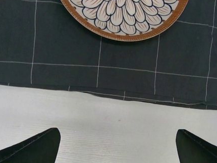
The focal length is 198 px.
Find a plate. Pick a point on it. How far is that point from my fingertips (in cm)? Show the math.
Where the fingertips would meet: pixel (117, 132), depth ≈ 14.9 cm
Plate: pixel (123, 8), depth ≈ 30.3 cm
Ahead = object depth - fingertip depth = 30.3 - 14.9 = 15.4 cm
Right of the fingertips ≈ 0.3 cm
Down from the fingertips ≈ -17.4 cm
Distance = √(ahead² + right² + down²) = √(15.4² + 0.3² + (-17.4)²) = 23.2 cm
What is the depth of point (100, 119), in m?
0.324
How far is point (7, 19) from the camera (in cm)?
27.7
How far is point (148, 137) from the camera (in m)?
0.344
